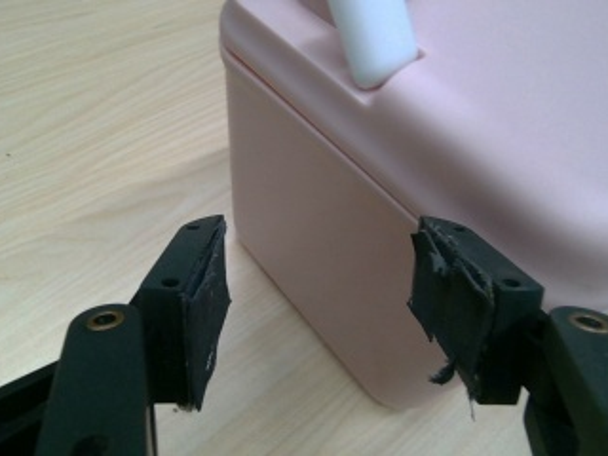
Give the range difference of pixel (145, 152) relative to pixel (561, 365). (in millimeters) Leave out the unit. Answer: 221
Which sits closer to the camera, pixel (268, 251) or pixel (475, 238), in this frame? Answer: pixel (475, 238)
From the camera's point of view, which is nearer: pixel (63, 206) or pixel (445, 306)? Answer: pixel (445, 306)
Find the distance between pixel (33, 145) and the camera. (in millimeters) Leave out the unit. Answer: 277
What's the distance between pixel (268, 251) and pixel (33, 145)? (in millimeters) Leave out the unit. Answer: 193
